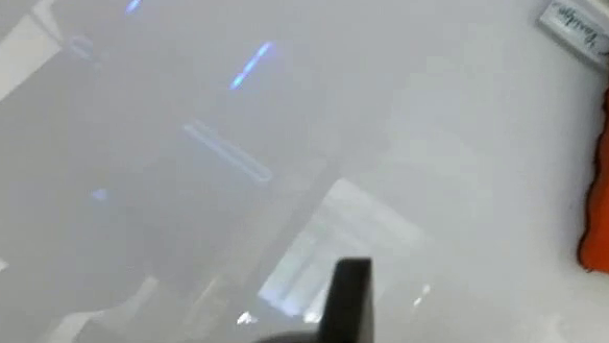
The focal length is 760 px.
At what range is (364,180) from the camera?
34.2cm

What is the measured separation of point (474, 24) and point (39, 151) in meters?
0.20

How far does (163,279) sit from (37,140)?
79 mm

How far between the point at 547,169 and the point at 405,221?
0.07m

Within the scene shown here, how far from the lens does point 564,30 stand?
34.2cm

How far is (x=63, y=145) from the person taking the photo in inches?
13.63

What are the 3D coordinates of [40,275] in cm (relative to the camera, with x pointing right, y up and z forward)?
(-10.7, -4.3, 33.7)

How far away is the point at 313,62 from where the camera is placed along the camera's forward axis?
351mm

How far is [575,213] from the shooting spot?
337 mm

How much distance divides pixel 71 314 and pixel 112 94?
0.10m

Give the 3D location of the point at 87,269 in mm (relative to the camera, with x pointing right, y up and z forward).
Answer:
(-89, -41, 337)

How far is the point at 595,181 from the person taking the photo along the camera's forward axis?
321 millimetres

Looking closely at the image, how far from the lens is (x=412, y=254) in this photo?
1.100 feet

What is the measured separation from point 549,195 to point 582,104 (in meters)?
0.05

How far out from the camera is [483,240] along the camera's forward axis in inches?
13.21

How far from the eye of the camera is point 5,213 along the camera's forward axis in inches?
13.40

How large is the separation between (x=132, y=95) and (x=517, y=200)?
0.576 ft

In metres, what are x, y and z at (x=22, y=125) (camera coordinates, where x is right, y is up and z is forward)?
(-0.116, 0.019, 0.347)
